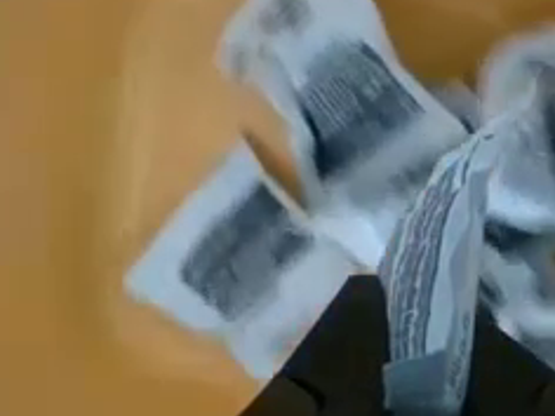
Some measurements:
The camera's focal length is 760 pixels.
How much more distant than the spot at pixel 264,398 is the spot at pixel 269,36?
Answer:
Around 9.4 cm
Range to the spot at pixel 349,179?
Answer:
Around 16.7 cm
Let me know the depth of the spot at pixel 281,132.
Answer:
Around 17.9 cm
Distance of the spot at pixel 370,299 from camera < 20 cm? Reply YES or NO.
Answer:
YES
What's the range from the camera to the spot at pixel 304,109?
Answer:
Around 16.8 cm
